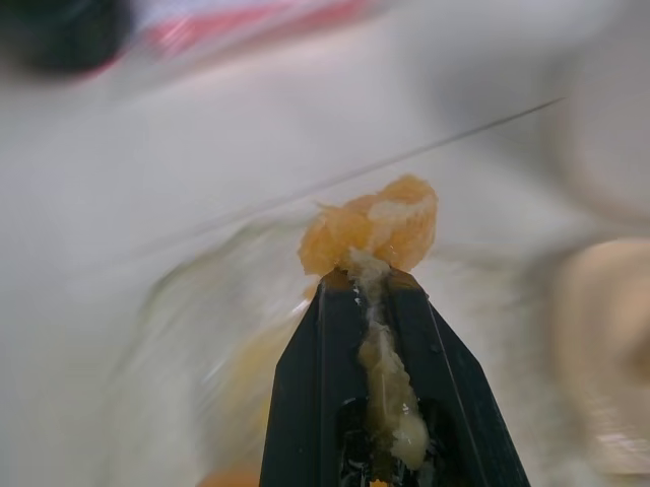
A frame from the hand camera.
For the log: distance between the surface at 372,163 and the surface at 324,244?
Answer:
Roughly 0.214 m.
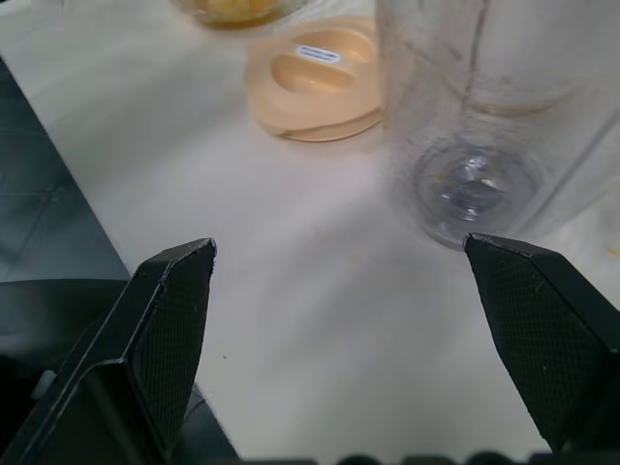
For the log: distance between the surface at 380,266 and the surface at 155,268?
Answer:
Roughly 0.172 m.
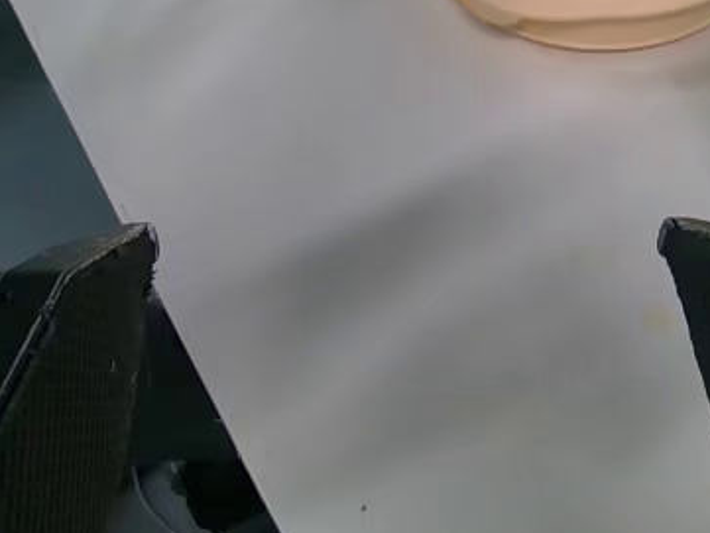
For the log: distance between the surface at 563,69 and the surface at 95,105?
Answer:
Roughly 0.168 m.
